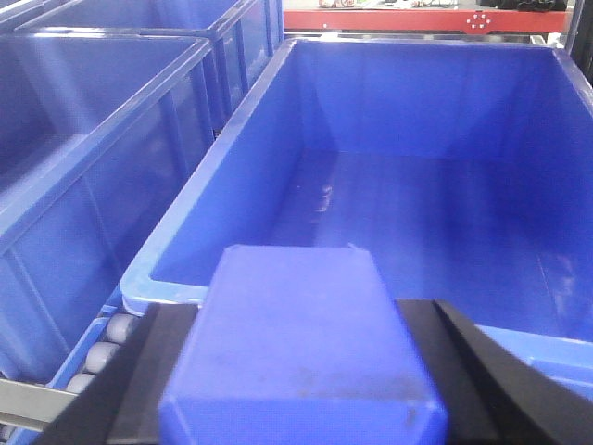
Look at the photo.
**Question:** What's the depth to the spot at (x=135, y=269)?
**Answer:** 11.6 in

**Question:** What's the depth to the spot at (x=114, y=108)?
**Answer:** 29.7 in

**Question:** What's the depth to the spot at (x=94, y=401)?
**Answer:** 3.0 in

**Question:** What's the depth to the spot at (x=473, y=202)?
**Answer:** 23.5 in

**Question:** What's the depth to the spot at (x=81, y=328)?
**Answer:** 17.9 in

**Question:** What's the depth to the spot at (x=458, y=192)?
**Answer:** 24.2 in

